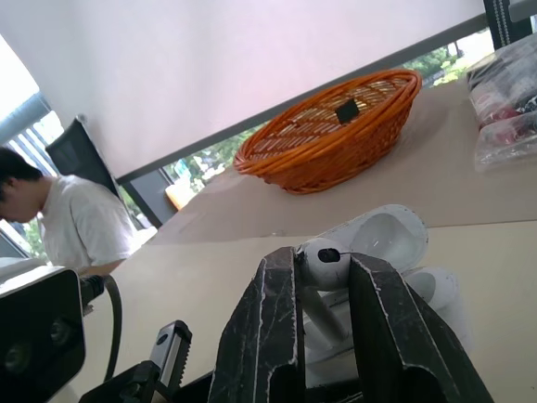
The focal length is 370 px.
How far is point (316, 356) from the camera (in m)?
0.102
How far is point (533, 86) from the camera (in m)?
0.322
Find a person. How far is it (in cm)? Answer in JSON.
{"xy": [65, 223], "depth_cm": 110.1}
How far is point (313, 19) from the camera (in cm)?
76.0
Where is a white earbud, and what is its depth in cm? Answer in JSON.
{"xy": [322, 264], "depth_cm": 9.5}
